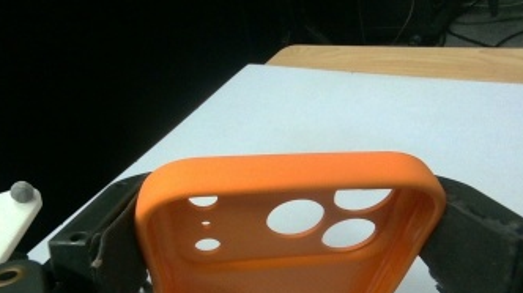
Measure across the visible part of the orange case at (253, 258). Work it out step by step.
Physical size ≈ 6.8 cm
Opposite edges: (145, 258), (413, 258)
Apparent size = 413 - 145 = 268 px
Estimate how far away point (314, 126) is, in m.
0.390
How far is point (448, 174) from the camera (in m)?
0.280
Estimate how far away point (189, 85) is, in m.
1.206
